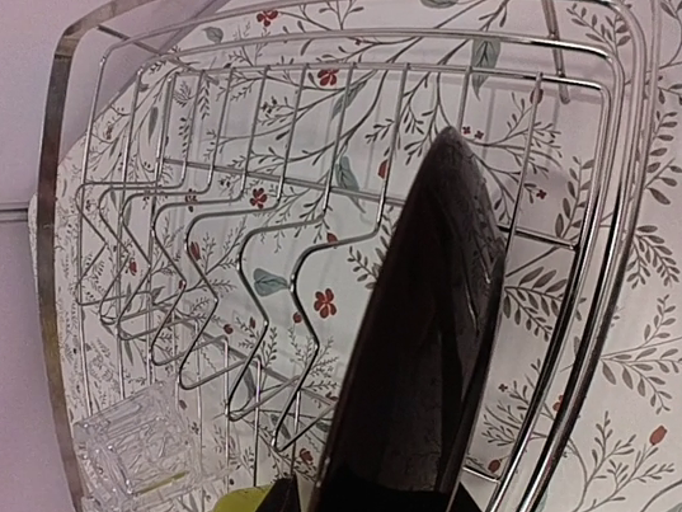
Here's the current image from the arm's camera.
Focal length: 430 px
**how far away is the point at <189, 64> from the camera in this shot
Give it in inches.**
Maybe 12.2 inches.

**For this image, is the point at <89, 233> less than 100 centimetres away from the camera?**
Yep

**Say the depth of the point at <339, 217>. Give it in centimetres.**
Maybe 23.8 centimetres.

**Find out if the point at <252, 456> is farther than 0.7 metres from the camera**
Nope

